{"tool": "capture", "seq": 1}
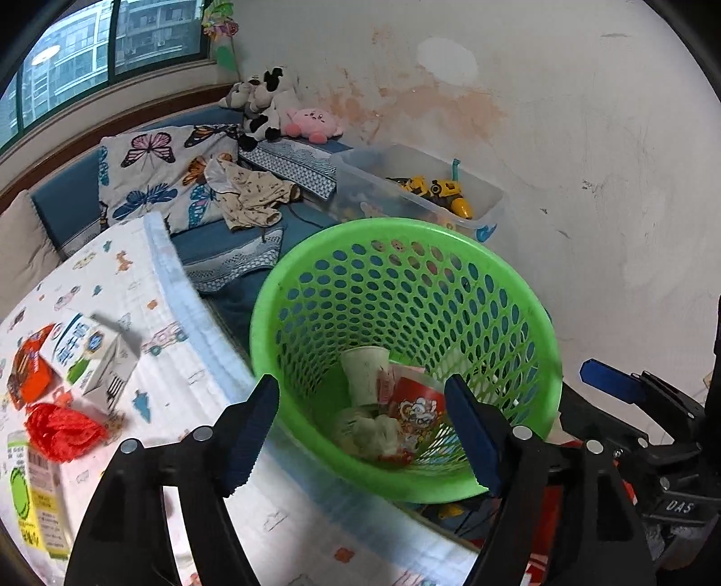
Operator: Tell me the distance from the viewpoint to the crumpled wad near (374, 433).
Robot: 292 mm
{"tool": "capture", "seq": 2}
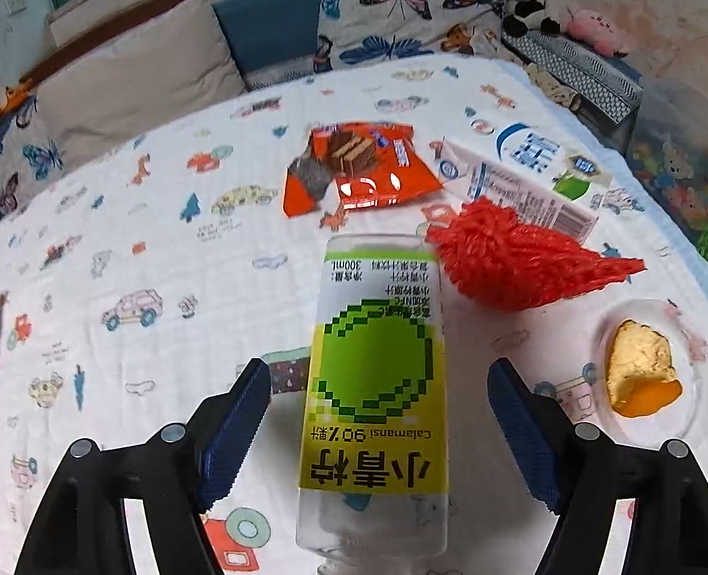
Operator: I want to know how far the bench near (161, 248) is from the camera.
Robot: 229 mm
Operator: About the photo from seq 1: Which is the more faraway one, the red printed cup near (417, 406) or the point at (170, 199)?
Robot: the point at (170, 199)
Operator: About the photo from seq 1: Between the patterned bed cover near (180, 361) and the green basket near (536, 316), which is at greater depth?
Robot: the green basket
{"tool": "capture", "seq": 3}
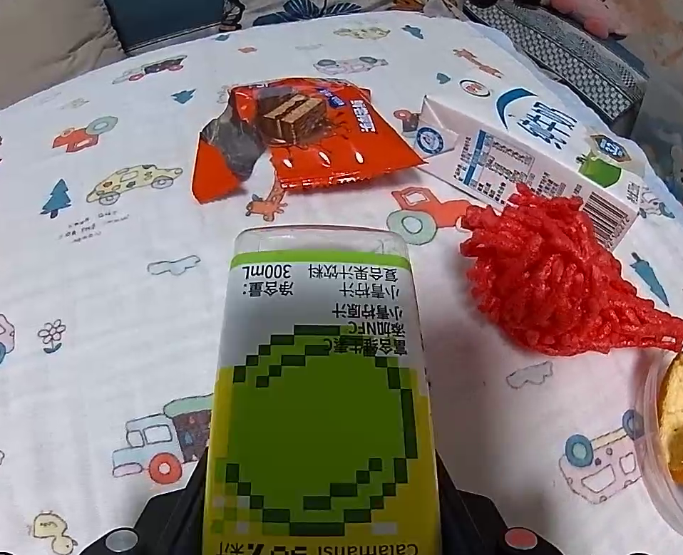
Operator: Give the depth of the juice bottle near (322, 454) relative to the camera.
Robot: 85 mm
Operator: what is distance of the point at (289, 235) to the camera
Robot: 123 mm
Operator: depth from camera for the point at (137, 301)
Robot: 161 mm
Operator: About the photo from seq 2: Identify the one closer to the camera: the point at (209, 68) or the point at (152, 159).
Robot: the point at (152, 159)
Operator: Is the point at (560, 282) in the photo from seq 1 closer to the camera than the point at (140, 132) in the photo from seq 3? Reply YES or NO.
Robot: NO
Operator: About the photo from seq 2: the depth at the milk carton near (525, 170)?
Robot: 177 mm
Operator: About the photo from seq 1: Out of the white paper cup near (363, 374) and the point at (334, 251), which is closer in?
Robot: the point at (334, 251)
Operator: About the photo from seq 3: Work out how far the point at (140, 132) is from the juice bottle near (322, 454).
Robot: 227 mm
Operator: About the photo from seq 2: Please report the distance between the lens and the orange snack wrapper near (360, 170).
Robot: 214 mm
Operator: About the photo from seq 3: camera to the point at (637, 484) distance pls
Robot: 124 mm
